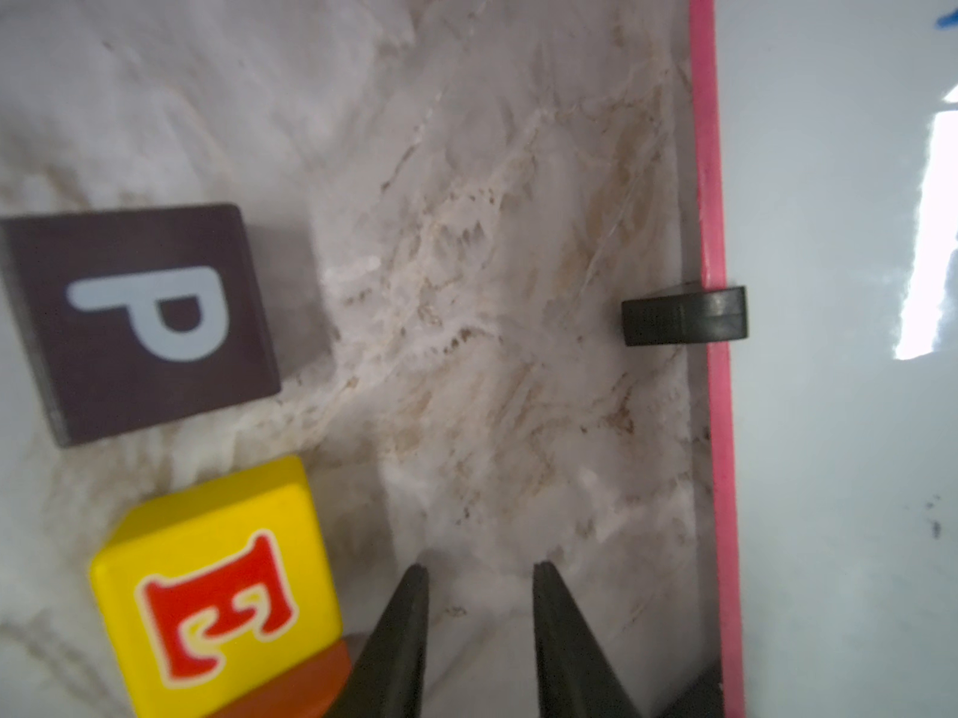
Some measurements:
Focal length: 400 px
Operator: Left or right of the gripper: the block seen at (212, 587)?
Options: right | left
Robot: left
